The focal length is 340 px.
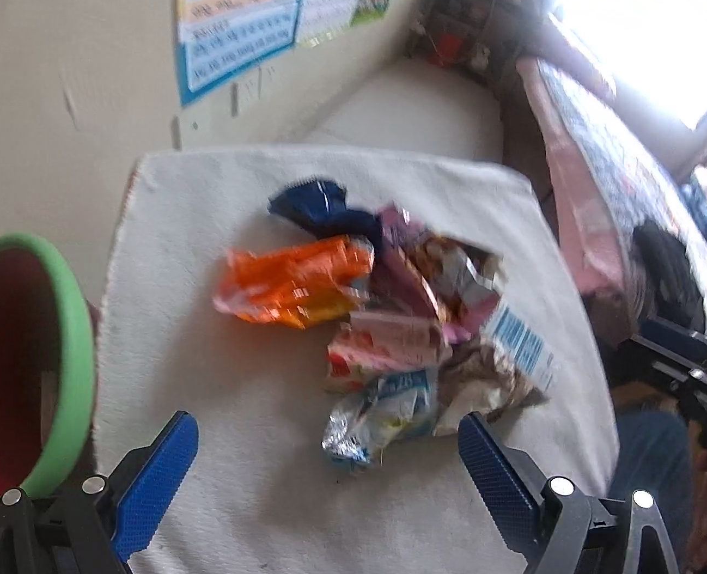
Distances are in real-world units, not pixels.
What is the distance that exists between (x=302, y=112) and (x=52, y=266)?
3.122 ft

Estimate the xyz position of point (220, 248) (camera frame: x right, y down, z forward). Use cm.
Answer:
(-11.6, -3.6, 27.9)

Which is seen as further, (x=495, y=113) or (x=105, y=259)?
(x=495, y=113)

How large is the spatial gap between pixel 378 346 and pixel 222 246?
160 millimetres

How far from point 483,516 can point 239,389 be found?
0.750ft

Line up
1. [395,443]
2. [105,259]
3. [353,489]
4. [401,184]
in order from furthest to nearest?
[105,259], [401,184], [395,443], [353,489]

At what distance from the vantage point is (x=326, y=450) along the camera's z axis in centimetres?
19.0

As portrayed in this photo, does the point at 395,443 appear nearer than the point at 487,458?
No

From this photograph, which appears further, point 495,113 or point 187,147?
point 495,113

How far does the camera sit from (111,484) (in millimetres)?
56

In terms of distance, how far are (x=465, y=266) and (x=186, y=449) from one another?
0.767ft

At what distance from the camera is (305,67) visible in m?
0.800

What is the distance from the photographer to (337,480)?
210 mm

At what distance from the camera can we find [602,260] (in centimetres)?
43.7

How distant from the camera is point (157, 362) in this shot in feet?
0.706

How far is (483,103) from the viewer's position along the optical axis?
1.723m

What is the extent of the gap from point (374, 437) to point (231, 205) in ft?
0.801

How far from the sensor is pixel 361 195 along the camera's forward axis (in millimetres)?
352

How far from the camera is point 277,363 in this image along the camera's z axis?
242 millimetres

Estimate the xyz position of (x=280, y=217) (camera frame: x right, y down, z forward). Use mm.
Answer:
(-68, -68, 310)

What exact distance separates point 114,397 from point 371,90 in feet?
5.236

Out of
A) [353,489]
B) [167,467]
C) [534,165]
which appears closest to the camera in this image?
[167,467]

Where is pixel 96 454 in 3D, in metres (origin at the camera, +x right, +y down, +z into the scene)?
(-0.184, 0.115, 0.164)
